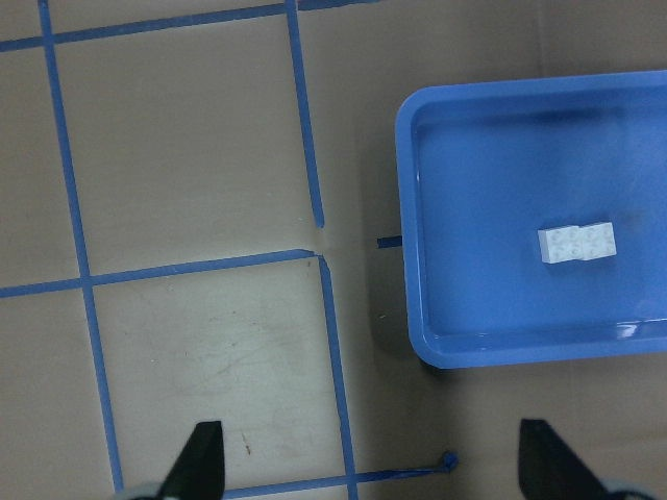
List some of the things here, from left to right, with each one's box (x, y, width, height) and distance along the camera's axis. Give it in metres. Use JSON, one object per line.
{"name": "blue plastic tray", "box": [396, 71, 271, 297], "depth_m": 0.479}
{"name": "white block", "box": [538, 226, 45, 38], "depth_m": 0.465}
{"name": "white block", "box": [579, 222, 38, 38], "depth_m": 0.465}

